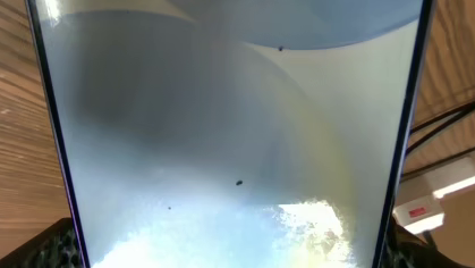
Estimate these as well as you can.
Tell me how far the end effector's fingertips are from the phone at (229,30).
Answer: 2.2 in in a straight line.
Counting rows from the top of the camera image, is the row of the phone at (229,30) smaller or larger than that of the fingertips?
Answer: The row number is smaller for the phone at (229,30).
